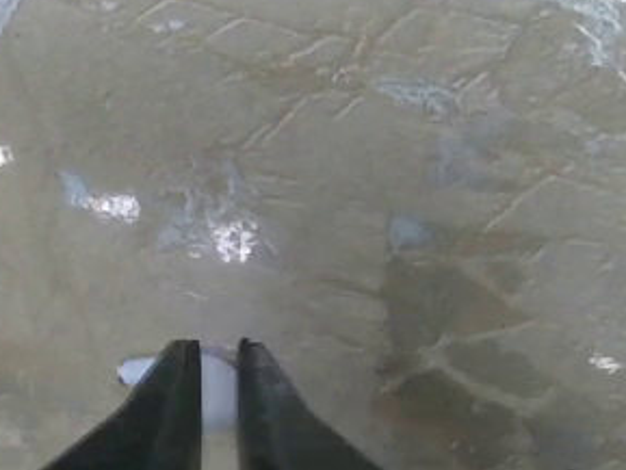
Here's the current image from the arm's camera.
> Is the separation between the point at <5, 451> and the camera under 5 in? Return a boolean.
False
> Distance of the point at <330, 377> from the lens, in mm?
183 mm.
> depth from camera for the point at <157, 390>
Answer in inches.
4 in.
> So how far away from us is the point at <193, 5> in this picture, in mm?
179 mm.
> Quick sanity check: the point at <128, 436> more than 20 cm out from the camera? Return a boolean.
False
